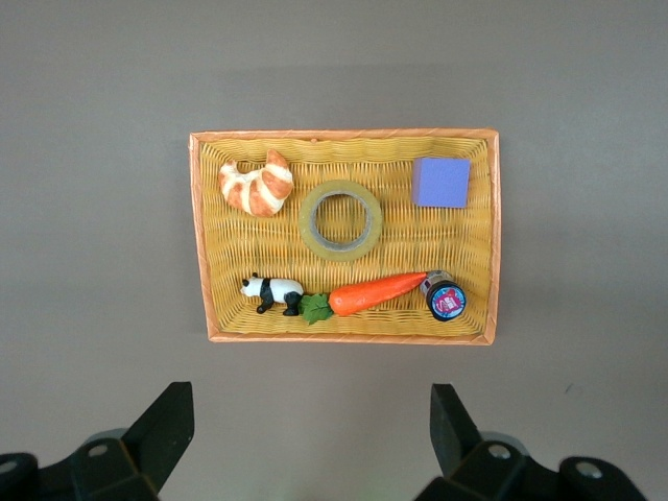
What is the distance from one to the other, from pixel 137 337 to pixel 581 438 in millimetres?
717

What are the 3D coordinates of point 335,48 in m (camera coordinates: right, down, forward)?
(-0.002, -0.283, 0.552)

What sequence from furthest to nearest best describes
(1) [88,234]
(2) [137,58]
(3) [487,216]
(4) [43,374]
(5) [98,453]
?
1. (4) [43,374]
2. (1) [88,234]
3. (2) [137,58]
4. (3) [487,216]
5. (5) [98,453]

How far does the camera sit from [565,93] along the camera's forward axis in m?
0.547

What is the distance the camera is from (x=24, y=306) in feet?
2.084

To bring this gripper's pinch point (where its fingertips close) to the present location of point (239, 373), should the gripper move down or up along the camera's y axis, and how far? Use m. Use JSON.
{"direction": "down", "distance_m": 0.124}

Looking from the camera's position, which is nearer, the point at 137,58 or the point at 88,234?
the point at 137,58

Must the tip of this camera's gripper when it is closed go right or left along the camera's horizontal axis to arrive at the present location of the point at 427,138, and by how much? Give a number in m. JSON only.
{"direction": "right", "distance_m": 0.125}

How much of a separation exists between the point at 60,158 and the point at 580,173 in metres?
0.754

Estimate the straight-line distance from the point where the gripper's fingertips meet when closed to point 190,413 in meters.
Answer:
0.047

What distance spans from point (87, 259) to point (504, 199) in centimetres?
63.1

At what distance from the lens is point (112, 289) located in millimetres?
625

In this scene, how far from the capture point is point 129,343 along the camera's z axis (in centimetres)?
63.8

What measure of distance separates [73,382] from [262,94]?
1.800ft

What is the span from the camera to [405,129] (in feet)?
1.668

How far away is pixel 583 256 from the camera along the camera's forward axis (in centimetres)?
58.1

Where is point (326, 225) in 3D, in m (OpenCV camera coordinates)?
(-0.016, -0.042, 0.593)

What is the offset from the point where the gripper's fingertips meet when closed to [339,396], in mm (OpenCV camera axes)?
(14, 160, 471)

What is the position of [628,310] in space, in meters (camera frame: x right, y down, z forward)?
(0.430, 0.082, 0.591)

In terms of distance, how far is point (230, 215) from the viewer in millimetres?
589

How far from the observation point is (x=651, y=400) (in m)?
0.612

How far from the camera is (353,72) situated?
0.556 m

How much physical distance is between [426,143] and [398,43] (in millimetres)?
149

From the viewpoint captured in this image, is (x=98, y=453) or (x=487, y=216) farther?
(x=487, y=216)

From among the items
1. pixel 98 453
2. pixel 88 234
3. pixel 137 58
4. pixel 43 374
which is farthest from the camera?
pixel 43 374

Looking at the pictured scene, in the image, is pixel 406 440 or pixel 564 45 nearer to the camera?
pixel 564 45

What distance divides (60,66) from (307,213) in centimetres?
41.8
